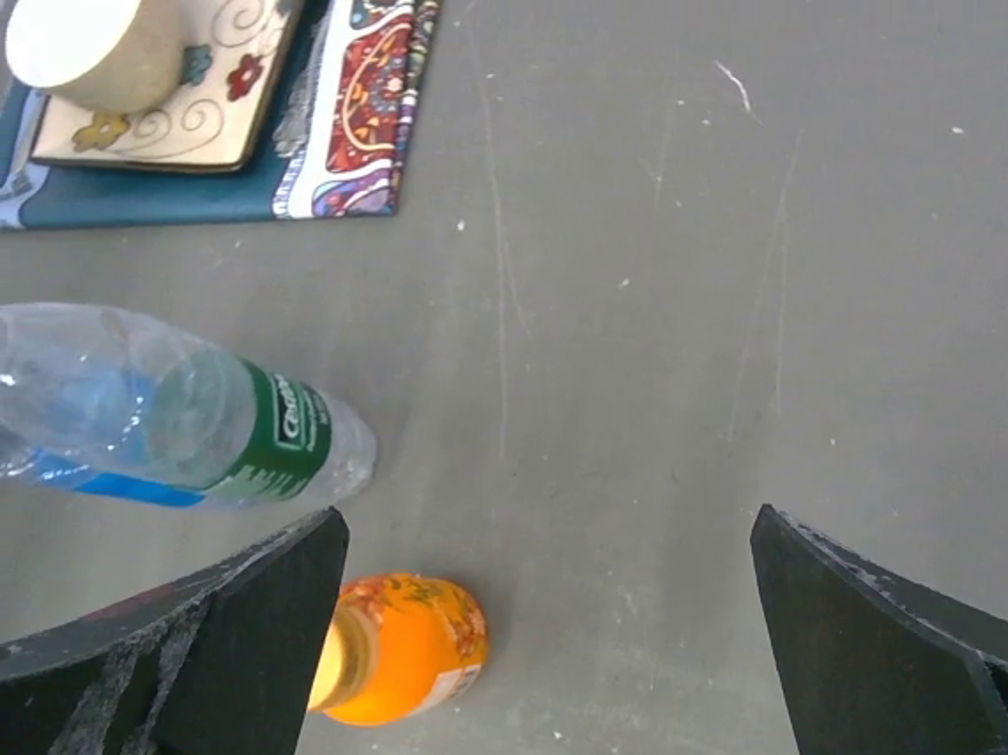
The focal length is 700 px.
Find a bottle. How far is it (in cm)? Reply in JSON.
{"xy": [407, 637], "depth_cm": 29.0}
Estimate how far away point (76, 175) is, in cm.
52.2
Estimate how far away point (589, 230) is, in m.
0.401
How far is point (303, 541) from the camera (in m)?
0.126
